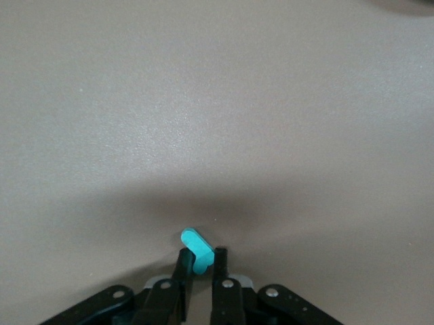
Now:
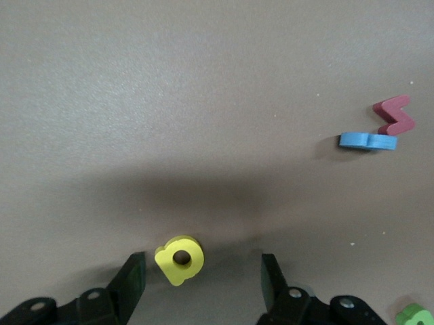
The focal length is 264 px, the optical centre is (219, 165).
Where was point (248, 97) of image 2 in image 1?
[387, 231]
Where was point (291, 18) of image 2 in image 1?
[420, 158]
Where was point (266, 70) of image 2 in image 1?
[402, 206]
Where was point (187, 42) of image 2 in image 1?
[336, 190]
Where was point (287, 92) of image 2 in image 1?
[421, 223]
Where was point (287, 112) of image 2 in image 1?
[422, 241]
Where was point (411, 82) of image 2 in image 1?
out of view
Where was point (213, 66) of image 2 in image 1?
[357, 208]
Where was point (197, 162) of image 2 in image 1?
[347, 294]
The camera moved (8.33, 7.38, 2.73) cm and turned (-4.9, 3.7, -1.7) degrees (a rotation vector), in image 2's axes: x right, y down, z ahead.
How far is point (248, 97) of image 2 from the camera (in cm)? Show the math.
Same point in image 1: (387, 231)
Lens distortion: small
With the camera's turn undone = (387, 231) rotated by (4.9, -3.7, 1.7) degrees = (360, 210)
Shift in y = 210 - 97 = 113 px
Pixels from centre = 210 - 165 = 45 px
Depth = (focal length * move down - pixels from centre * move ahead) / shift = (264 * 7.38 - 45 * 2.73) / 113 = (1948.32 - 122.85) / 113 = 1825.47 / 113 = 16.2 cm
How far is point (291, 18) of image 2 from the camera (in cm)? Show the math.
Same point in image 1: (420, 158)
Lens distortion: small
With the camera's turn undone = (420, 158) rotated by (4.9, -3.7, 1.7) degrees = (396, 142)
Shift in y = 142 - 18 = 124 px
Pixels from centre = 142 - 165 = -23 px
Depth = (focal length * move down - pixels from centre * move ahead) / shift = (264 * 7.38 - (-23) * 2.73) / 124 = (1948.32 - (-62.79)) / 124 = 2011.11 / 124 = 16.2 cm
